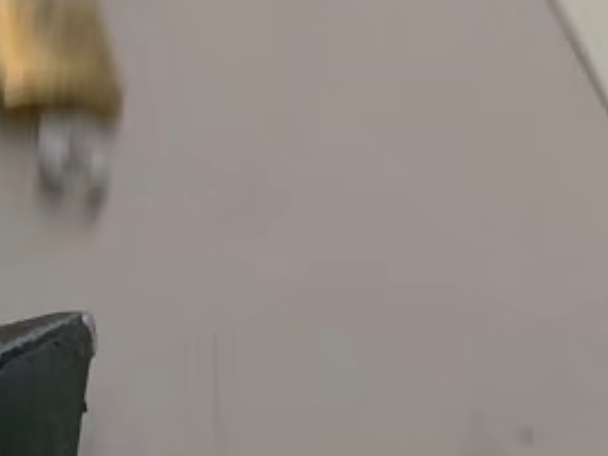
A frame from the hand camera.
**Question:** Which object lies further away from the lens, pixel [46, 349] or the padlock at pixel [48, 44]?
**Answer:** That would be the padlock at pixel [48, 44].

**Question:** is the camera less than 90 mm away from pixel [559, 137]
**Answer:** no

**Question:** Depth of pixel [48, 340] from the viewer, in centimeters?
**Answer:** 8.9 cm.

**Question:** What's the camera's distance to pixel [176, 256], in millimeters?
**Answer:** Pixel [176, 256] sits about 149 mm away.

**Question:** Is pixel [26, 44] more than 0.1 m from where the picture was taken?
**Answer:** yes

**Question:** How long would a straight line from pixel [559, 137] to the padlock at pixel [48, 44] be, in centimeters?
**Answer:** Estimated: 12.4 cm.

